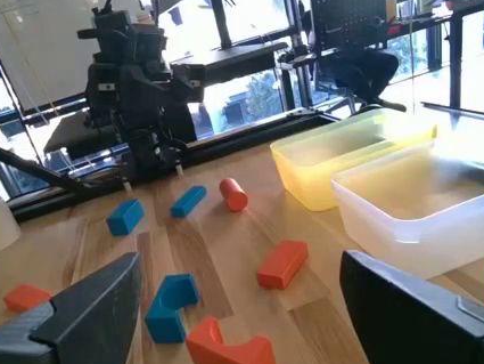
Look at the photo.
the blue block seen at (x=175, y=294)-the red cylinder closer to camera = The blue block.
the red-orange bar seen at (x=285, y=260) physical width = 3.3 centimeters.
the red-orange bar seen at (x=285, y=260) depth = 37.0 centimeters.
